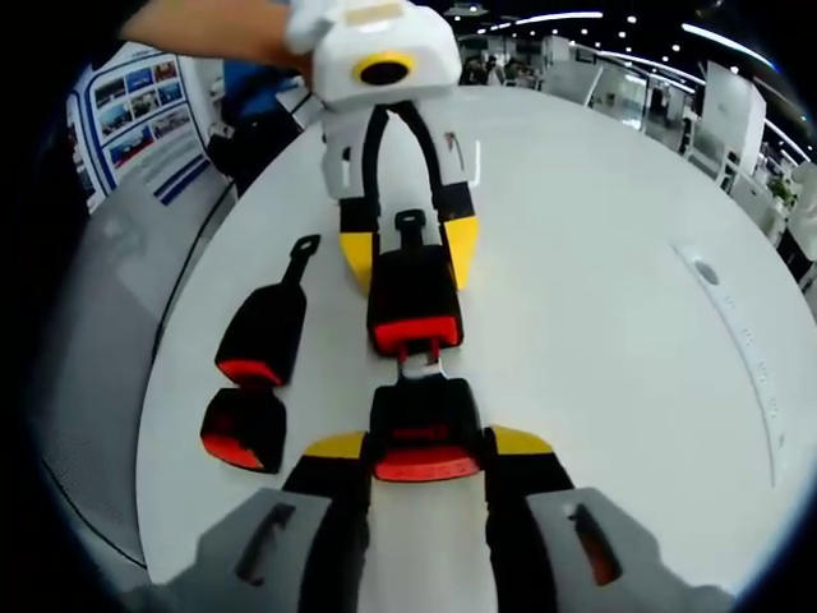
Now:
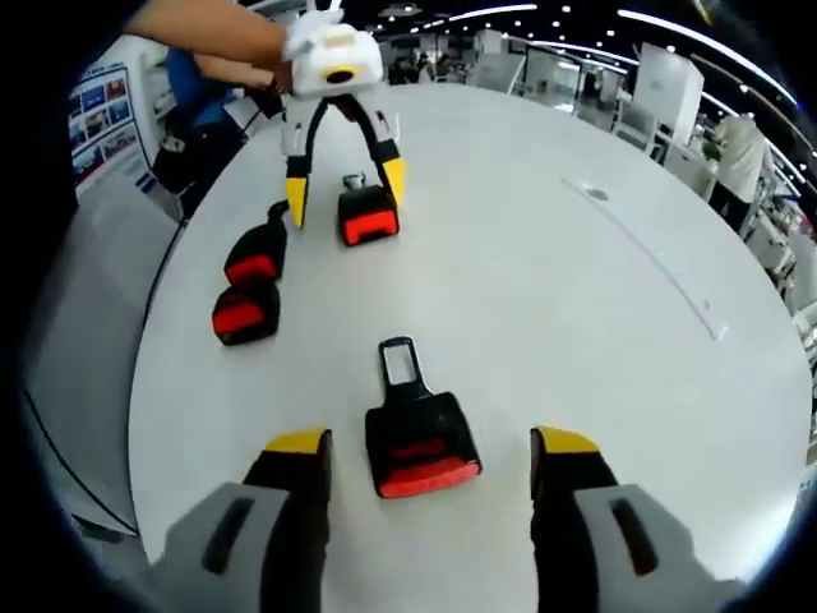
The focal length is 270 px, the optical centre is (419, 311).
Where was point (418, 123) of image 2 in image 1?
[491, 134]
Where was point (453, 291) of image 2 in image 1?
hidden
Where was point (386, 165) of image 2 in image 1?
[450, 226]
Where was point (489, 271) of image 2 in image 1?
[575, 426]
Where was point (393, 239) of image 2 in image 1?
[451, 346]
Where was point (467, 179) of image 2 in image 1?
[559, 236]
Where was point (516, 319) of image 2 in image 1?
hidden
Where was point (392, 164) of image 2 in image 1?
[460, 225]
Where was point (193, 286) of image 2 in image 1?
[198, 342]
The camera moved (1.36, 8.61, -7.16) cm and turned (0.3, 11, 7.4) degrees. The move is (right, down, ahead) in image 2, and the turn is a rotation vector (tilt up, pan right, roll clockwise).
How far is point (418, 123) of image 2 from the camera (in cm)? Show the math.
In image 1: (491, 134)
Lens distortion: too large to triangulate
Depth by eye ≈ 50.5 cm
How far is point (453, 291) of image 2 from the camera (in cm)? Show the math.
In image 1: hidden, so can't triangulate
Depth by eye ≈ 19.6 cm
